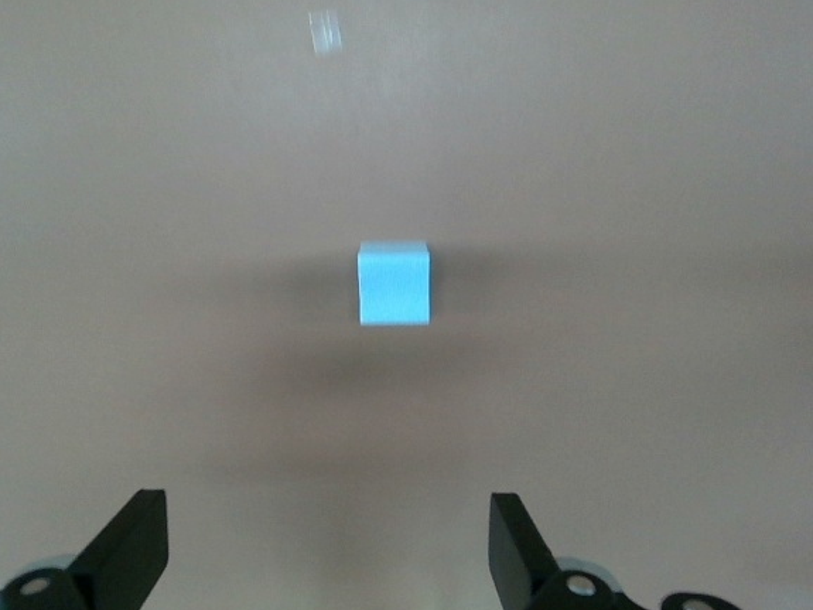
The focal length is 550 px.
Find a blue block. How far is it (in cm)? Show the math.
Pixel: (393, 268)
Edge pixels: (359, 283), (429, 283)
Size in pixels = 429 - 359 = 70 px
True size ~ 5.8 cm
Distance from the camera = focal length * true size / size in pixels = 550 * 5.8 / 70 = 45.6 cm
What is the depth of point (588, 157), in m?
0.488
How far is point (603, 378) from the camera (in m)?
0.548
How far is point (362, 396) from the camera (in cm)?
56.1
